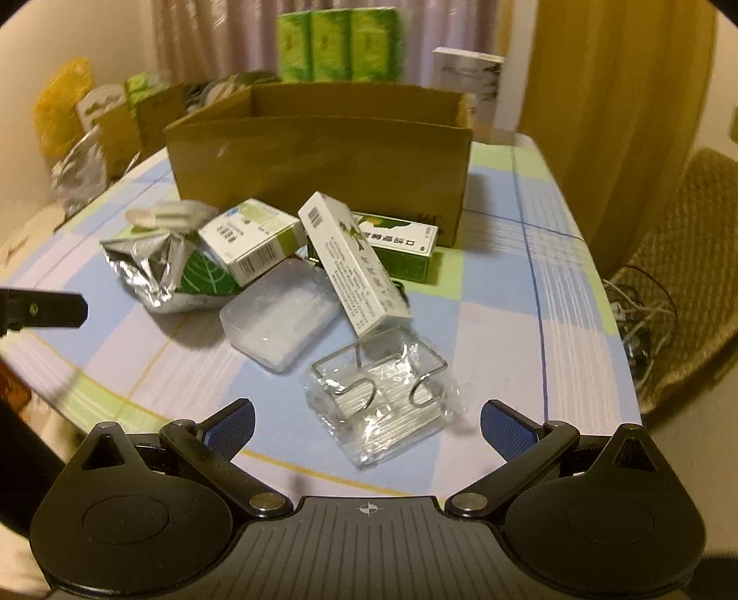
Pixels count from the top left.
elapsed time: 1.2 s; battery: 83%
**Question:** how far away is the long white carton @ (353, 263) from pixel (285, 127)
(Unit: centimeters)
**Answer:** 16 cm

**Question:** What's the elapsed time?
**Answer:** The elapsed time is 1.2 s.

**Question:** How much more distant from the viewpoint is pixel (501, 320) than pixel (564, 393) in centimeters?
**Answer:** 5 cm

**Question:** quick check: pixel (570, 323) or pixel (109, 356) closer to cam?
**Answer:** pixel (109, 356)

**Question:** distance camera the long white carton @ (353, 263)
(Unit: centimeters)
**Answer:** 24 cm

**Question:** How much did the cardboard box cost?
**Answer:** Can't tell from the photo.

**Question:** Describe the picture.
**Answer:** A gripper reaches towards a checked tablecloth holding small cartons, a foil packet, a clear plastic container and a plastic-wrapped item with metal hooks, with a large open cardboard box behind them.

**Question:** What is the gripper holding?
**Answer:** Nothing, it's empty.

